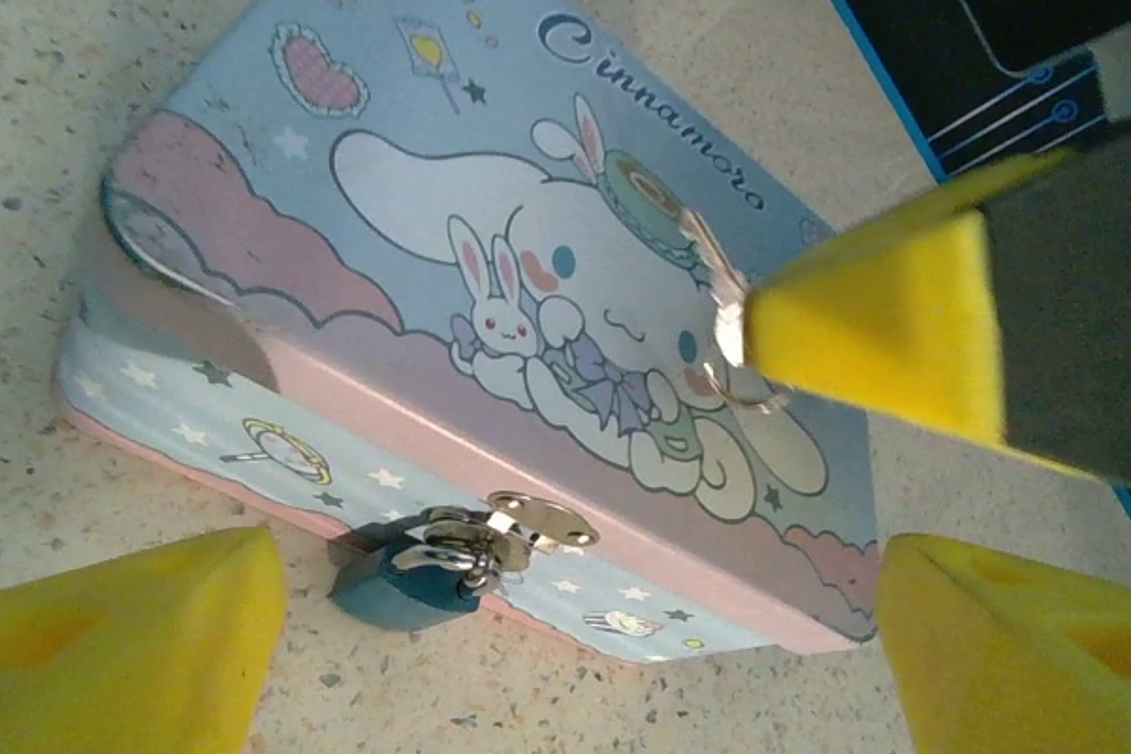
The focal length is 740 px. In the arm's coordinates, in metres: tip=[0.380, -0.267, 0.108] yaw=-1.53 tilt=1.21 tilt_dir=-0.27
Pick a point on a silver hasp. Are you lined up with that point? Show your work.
Silver hasp: at (531, 519)
Where the gripper would land, going straight down: (300, 666)
Offset right in the image ≈ 0.015 m
Offset up in the image ≈ 0.018 m
Image right, in the arm's axes = (cos(yaw), sin(yaw)) = (cos(-1.53), sin(-1.53)) = (0.041, -0.999)
Image up, in the arm's axes = (-sin(yaw), cos(yaw)) = (0.999, 0.041)
Move = offset right · image right + offset up · image up = 0.015 · (0.041, -0.999) + 0.018 · (0.999, 0.041) = (0.019, -0.014) m
Goal = tip + move = (0.380, -0.267) + (0.019, -0.014) = (0.399, -0.281) m
Distance to move = √(0.019² + (-0.014)²) = 0.024 m
Lined up (within 0.02 m)? 0.024 ≥ 0.02, so no
